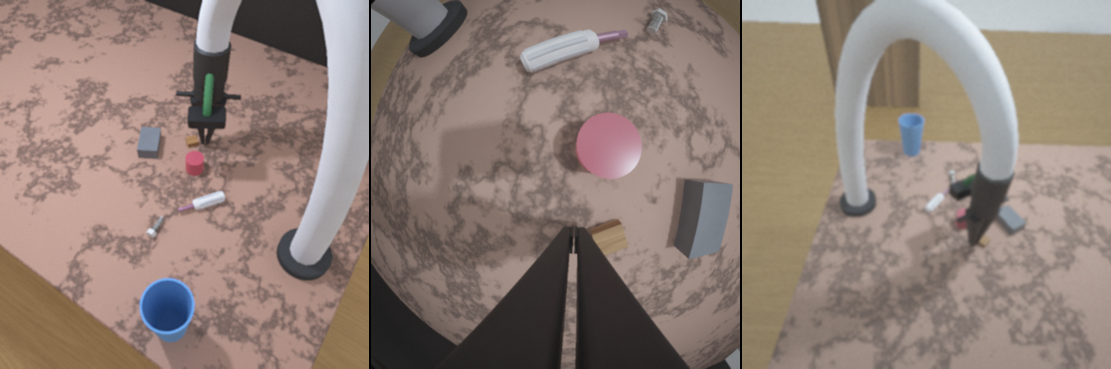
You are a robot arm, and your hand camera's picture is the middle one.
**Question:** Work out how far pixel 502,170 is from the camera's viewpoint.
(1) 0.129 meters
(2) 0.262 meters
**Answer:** 1

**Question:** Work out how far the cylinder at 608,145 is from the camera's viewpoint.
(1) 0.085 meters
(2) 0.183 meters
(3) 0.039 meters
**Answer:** 1

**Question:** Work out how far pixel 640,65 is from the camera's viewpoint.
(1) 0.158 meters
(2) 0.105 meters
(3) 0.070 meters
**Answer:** 2

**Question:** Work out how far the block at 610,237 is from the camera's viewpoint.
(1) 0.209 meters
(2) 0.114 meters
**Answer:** 2

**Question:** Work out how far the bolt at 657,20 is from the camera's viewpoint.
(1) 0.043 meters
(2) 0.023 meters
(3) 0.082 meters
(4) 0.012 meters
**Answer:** 3

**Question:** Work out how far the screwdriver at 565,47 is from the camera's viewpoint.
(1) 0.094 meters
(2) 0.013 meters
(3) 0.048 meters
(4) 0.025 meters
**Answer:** 1

